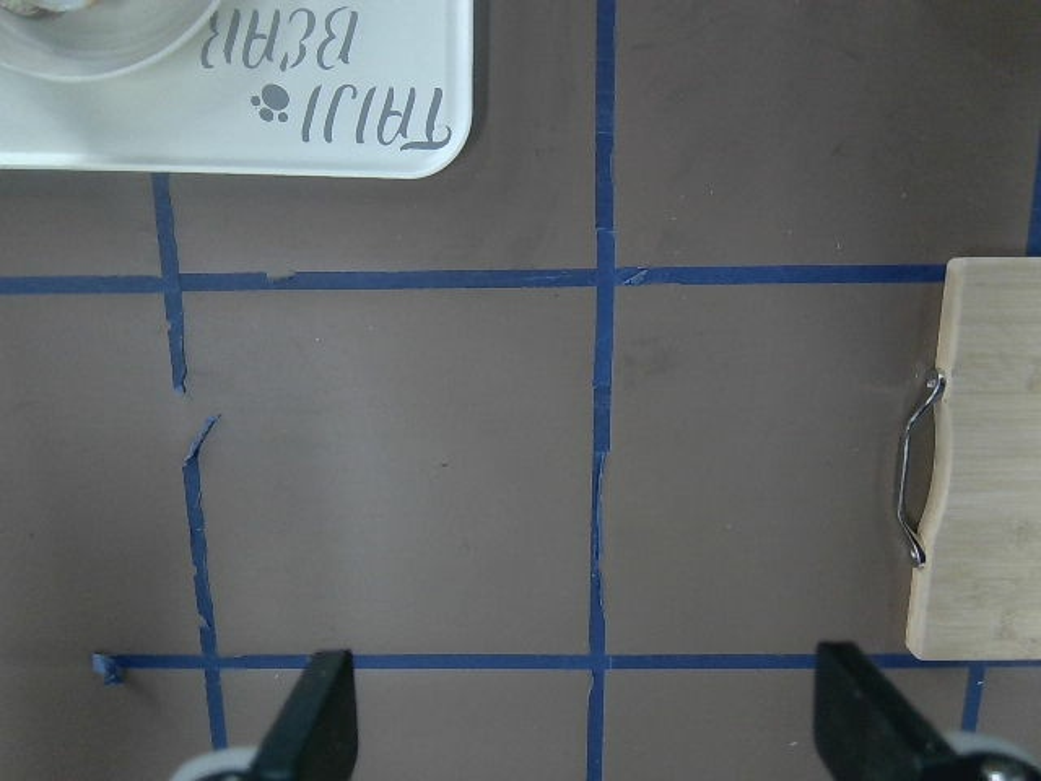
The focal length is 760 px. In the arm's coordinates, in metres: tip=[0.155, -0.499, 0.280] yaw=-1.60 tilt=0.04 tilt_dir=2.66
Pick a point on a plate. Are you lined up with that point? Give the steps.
Plate: at (109, 39)
Spot straight below the gripper: (554, 417)
Offset right in the image ≈ -0.231 m
Offset up in the image ≈ 0.212 m
Image right, in the arm's axes = (cos(yaw), sin(yaw)) = (cos(-1.60), sin(-1.60)) = (-0.029, -1.000)
Image up, in the arm's axes = (-sin(yaw), cos(yaw)) = (1.000, -0.029)
Move = offset right · image right + offset up · image up = -0.231 · (-0.029, -1.000) + 0.212 · (1.000, -0.029) = (0.219, 0.225) m
Goal = tip + move = (0.155, -0.499) + (0.219, 0.225) = (0.374, -0.274) m
Distance to move = √(0.219² + 0.225²) = 0.314 m
Lined up (within 0.02 m)? 0.314 ≥ 0.02, so no
